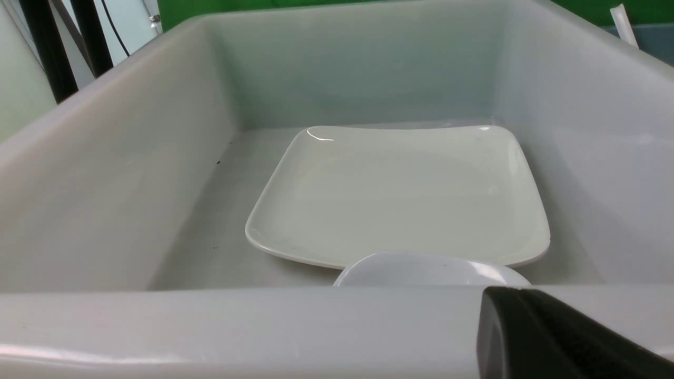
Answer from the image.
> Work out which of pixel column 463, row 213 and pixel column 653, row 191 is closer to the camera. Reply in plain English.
Between pixel column 463, row 213 and pixel column 653, row 191, the lens is nearest to pixel column 653, row 191.
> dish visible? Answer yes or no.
Yes
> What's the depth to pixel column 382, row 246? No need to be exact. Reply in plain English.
Measured from the camera, pixel column 382, row 246 is 15 inches away.
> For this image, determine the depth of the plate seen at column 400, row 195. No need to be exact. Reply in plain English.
The distance from the camera to the plate seen at column 400, row 195 is 18 inches.
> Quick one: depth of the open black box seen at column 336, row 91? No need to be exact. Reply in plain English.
I don't see an open black box.
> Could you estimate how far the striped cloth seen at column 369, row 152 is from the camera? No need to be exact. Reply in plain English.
I don't see any striped cloth in this image.
